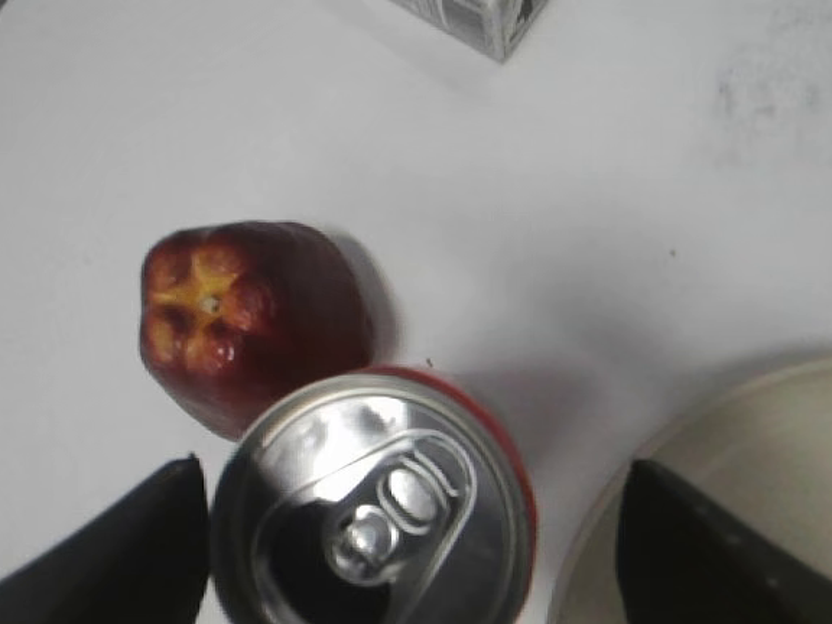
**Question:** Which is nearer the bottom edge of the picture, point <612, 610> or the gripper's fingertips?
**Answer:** Point <612, 610> is nearer the bottom of the picture than the gripper's fingertips.

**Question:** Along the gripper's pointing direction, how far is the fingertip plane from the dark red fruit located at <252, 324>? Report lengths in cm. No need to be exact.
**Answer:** 8 centimetres along the approach axis.

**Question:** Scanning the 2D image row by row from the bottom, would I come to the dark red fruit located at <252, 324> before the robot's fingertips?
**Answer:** No.

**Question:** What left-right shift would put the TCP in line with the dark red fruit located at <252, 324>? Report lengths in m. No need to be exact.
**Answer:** Approximately 0.04 metres to the left.

